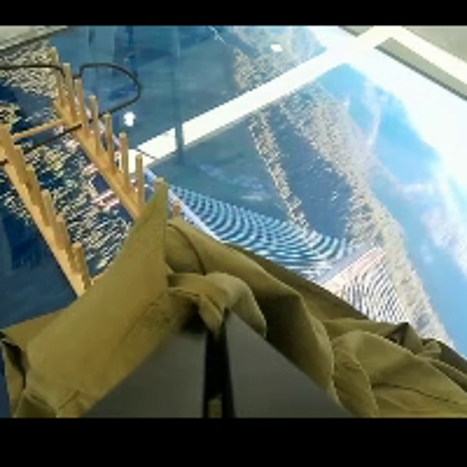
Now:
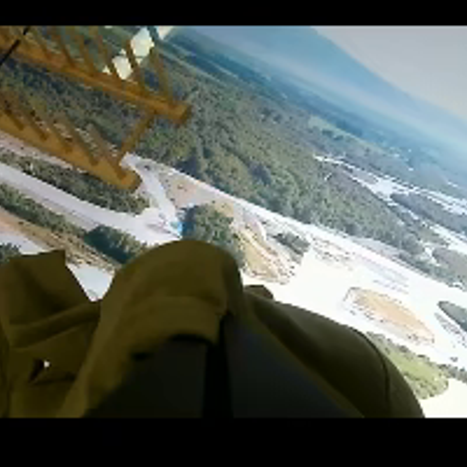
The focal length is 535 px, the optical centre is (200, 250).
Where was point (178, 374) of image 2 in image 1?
on the gripper
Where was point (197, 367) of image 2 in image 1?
on the gripper
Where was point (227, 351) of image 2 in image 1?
on the gripper
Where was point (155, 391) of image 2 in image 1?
on the gripper
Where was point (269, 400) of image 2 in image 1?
on the gripper
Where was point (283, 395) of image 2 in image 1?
on the gripper
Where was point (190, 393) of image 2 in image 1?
on the gripper
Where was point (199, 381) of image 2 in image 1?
on the gripper
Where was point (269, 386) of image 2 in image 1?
on the gripper
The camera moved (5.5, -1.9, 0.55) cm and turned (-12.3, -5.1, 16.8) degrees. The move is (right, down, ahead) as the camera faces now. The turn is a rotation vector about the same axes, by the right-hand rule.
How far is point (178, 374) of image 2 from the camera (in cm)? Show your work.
In image 1: it moves with the camera, so can't triangulate
Depth ≈ 11.8 cm
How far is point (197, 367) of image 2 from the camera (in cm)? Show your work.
In image 1: it moves with the camera, so can't triangulate
Depth ≈ 12.2 cm
